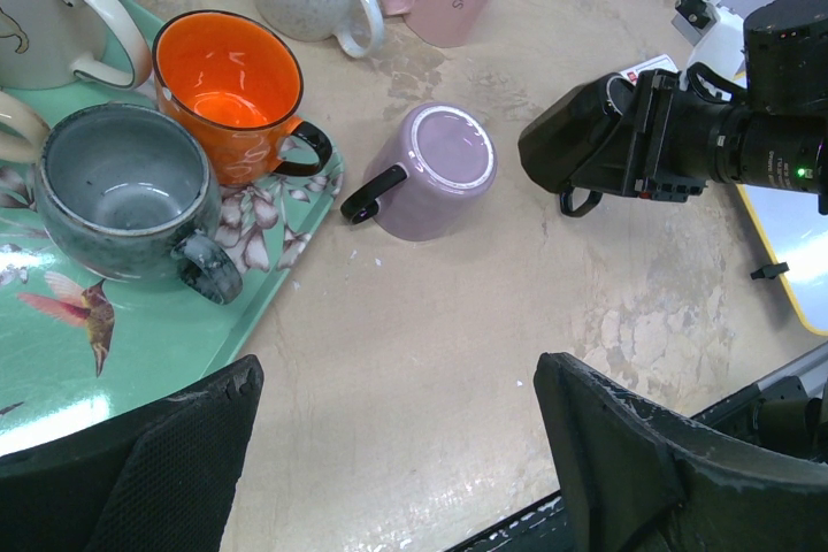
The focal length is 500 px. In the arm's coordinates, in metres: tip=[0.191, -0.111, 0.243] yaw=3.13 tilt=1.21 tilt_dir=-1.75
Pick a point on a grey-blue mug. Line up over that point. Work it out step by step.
Grey-blue mug: at (128, 194)
Where the gripper would land: (285, 417)
Offset right in the image: about -0.122 m
Offset up in the image: about 0.141 m
Image right, in the arm's axes = (cos(yaw), sin(yaw)) = (cos(3.13), sin(3.13)) = (-1.000, 0.012)
Image up, in the arm's axes = (-sin(yaw), cos(yaw)) = (-0.012, -1.000)
Move = offset right * image right + offset up * image up = -0.122 * (-1.000, 0.012) + 0.141 * (-0.012, -1.000) = (0.120, -0.142) m
New position = tip + move = (0.191, -0.111) + (0.120, -0.142) = (0.311, -0.253) m
Length of the move = sqrt(0.120^2 + (-0.142)^2) = 0.186 m
Lined up before moving (within 0.02 m)? 0.186 >= 0.02, so no
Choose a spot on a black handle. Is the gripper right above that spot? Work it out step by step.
Black handle: at (307, 132)
Where the gripper would land: (285, 417)
Offset right in the image: about -0.017 m (as if seen from straight overhead; perspective puts the point's pixel right of the landing spot)
Offset up in the image: about 0.178 m
Image right, in the arm's axes = (cos(yaw), sin(yaw)) = (cos(3.13), sin(3.13)) = (-1.000, 0.012)
Image up, in the arm's axes = (-sin(yaw), cos(yaw)) = (-0.012, -1.000)
Move = offset right * image right + offset up * image up = -0.017 * (-1.000, 0.012) + 0.178 * (-0.012, -1.000) = (0.015, -0.178) m
New position = tip + move = (0.191, -0.111) + (0.015, -0.178) = (0.206, -0.289) m
Length of the move = sqrt(0.015^2 + (-0.178)^2) = 0.179 m
Lined up (within 0.02 m)? 0.179 >= 0.02, so no
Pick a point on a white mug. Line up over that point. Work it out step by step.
White mug: at (32, 40)
Where the gripper would land: (285, 417)
Offset right in the image: about -0.180 m
Offset up in the image: about 0.210 m
Image right, in the arm's axes = (cos(yaw), sin(yaw)) = (cos(3.13), sin(3.13)) = (-1.000, 0.012)
Image up, in the arm's axes = (-sin(yaw), cos(yaw)) = (-0.012, -1.000)
Move = offset right * image right + offset up * image up = -0.180 * (-1.000, 0.012) + 0.210 * (-0.012, -1.000) = (0.177, -0.212) m
New position = tip + move = (0.191, -0.111) + (0.177, -0.212) = (0.368, -0.323) m
Length of the move = sqrt(0.177^2 + (-0.212)^2) = 0.276 m
Lined up before moving (within 0.02 m)? 0.276 >= 0.02, so no
